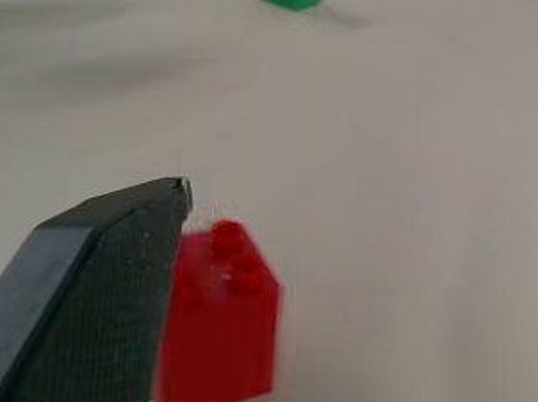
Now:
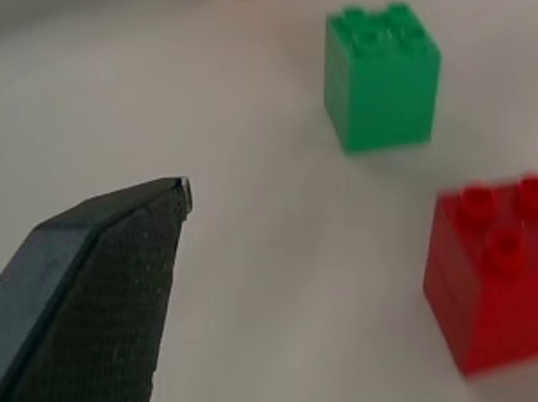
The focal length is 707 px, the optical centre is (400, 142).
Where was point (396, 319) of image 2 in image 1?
hidden
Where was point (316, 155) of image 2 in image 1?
hidden
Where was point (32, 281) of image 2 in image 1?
on the gripper
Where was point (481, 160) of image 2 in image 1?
hidden
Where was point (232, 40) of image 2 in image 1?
out of view
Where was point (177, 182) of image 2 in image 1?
on the gripper
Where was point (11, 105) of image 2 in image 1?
out of view
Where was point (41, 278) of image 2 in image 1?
on the gripper
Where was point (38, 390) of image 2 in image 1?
on the gripper
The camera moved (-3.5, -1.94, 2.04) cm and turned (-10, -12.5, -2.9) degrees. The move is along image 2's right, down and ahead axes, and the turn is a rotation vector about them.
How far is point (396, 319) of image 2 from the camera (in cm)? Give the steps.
Match in image 1: hidden, so can't triangulate
Depth ~ 19.5 cm
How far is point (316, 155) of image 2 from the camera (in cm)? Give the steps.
Match in image 1: hidden, so can't triangulate
Depth ~ 24.7 cm
